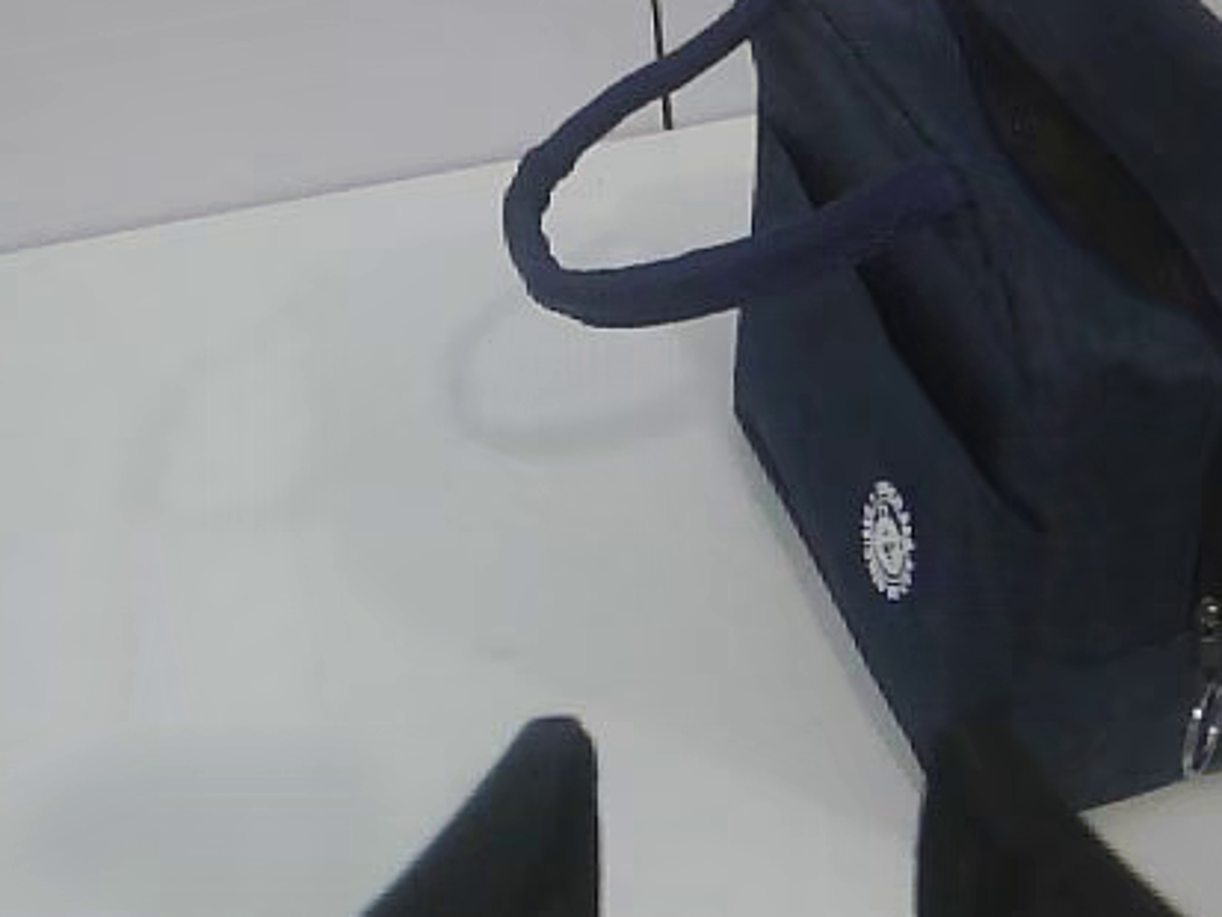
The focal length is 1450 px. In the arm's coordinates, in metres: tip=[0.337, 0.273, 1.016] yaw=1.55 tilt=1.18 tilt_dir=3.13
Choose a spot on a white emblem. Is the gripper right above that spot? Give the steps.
White emblem: at (889, 545)
Where the gripper would land: below the picture
Error right in the picture ≈ 0.038 m
Error up in the picture ≈ 0.227 m
Picture right, in the arm's axes = (cos(yaw), sin(yaw)) = (cos(1.55), sin(1.55)) = (0.021, 1.000)
Picture up, in the arm's axes = (-sin(yaw), cos(yaw)) = (-1.000, 0.021)
Move = error right * picture right + error up * picture up = 0.038 * (0.021, 1.000) + 0.227 * (-1.000, 0.021) = (-0.226, 0.043) m
Goal = tip + move = (0.337, 0.273) + (-0.226, 0.043) = (0.111, 0.316) m
Distance to move = sqrt((-0.226)^2 + 0.043^2) = 0.230 m
Lined up (within 0.02 m)? 0.230 >= 0.02, so no
